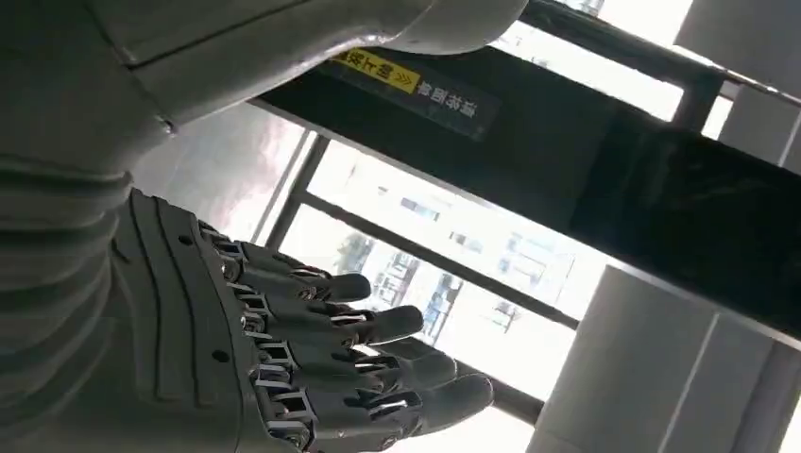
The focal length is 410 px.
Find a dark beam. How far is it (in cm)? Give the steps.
Position in the image: (567, 142)
Edges: (528, 218), (586, 86)
Size in the image = sqrt((586 - 528)^2 + (218 - 86)^2) = 144 px
True size: about 14.0 cm
Distance from the camera = focal length * true size / size in the image = 410 * 14.0 / 144 = 39.9 cm
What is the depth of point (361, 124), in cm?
40.6
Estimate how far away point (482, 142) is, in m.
0.40
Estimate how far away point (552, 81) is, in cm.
39.7
